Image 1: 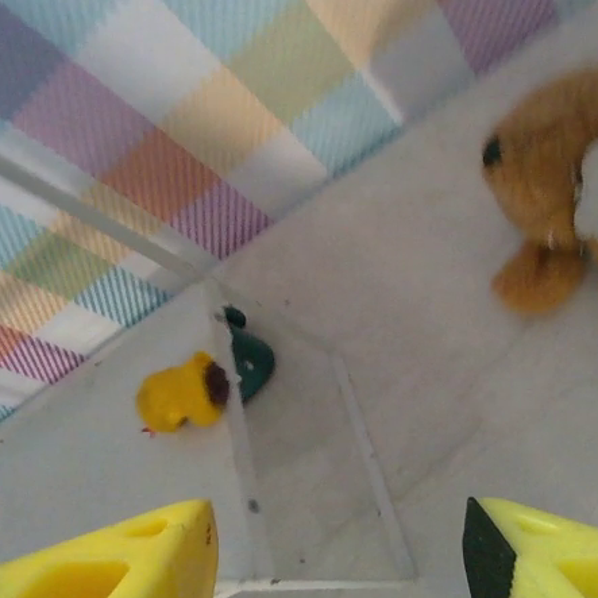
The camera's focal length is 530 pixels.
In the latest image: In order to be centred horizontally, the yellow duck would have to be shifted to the right.
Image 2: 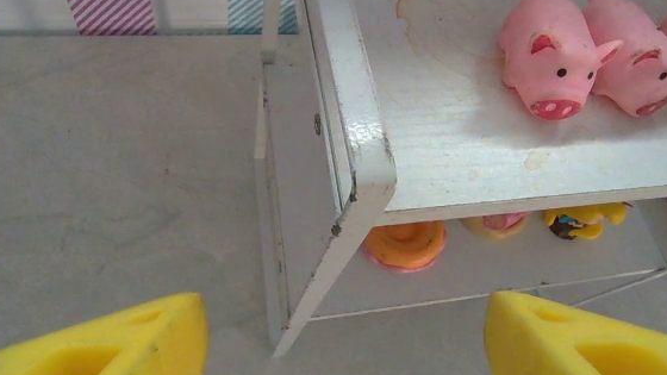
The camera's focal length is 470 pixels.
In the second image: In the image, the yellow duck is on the right.
